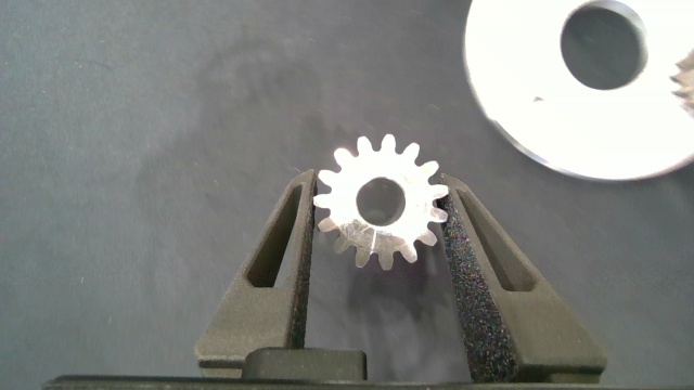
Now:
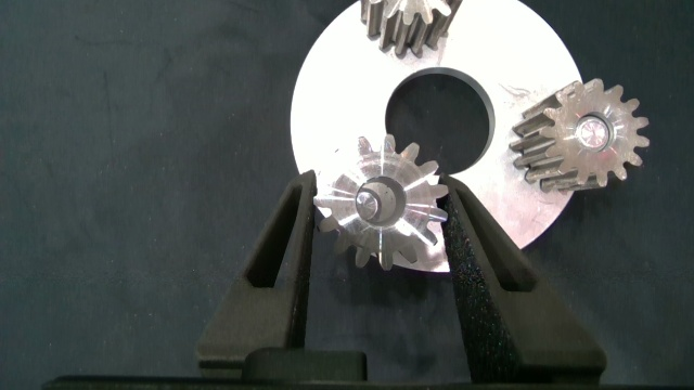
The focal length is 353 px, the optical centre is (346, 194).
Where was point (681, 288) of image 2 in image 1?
out of view
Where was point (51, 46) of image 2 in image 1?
out of view
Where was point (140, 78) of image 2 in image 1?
out of view
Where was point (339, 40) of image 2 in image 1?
out of view
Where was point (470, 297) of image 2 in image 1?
on the gripper
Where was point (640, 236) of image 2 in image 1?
out of view
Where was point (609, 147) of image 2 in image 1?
out of view
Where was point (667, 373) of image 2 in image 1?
out of view
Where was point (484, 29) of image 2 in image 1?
out of view
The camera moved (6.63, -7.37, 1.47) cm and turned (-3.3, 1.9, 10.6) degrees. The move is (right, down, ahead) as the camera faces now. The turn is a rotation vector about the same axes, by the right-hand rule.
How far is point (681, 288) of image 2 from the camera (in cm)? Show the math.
In image 1: out of view, so can't triangulate
Depth by eye ≈ 16.7 cm
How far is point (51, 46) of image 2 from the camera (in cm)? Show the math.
In image 1: out of view, so can't triangulate
Depth by eye ≈ 17.1 cm
